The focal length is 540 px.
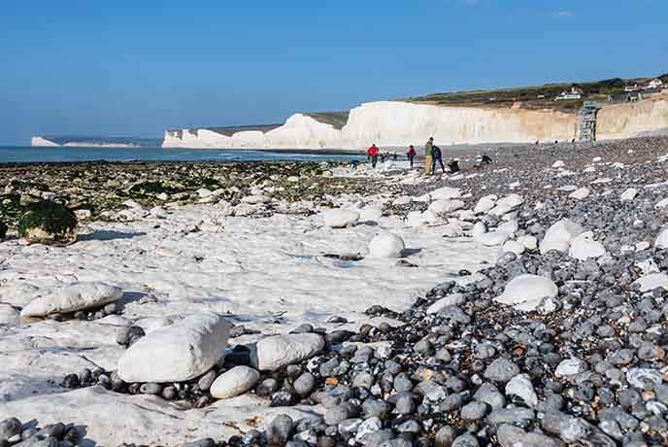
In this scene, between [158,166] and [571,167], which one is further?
[158,166]

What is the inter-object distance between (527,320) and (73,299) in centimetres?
397

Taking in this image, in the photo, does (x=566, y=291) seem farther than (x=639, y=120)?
No

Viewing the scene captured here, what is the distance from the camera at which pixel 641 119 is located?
5228 cm

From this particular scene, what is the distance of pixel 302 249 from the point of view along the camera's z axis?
26.5 ft

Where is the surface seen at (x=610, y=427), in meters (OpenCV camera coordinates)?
(1.33, 0.98, 2.60)

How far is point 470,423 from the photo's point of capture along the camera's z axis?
2.82 meters

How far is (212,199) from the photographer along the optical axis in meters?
14.9

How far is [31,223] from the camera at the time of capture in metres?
8.07

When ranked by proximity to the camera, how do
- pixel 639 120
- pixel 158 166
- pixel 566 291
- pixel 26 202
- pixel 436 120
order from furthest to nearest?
pixel 436 120 → pixel 639 120 → pixel 158 166 → pixel 26 202 → pixel 566 291

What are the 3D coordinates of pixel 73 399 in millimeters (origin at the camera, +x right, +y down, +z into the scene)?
(-1534, 1037, 3172)

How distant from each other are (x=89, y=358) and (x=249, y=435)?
1.78 meters

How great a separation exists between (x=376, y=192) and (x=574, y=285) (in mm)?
11779

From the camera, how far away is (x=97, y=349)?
13.7 ft

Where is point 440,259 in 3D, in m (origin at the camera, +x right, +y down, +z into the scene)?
(1.40, 0.48, 7.12)

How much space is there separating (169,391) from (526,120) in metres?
64.7

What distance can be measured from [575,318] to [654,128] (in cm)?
5528

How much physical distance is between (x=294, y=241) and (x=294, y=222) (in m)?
2.01

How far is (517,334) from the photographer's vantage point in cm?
389

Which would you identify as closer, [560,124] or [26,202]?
[26,202]

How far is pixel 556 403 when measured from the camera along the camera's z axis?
2824 mm

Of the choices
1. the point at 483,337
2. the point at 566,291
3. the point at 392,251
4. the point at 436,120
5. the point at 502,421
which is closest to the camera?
the point at 502,421

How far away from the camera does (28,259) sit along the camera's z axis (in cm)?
715
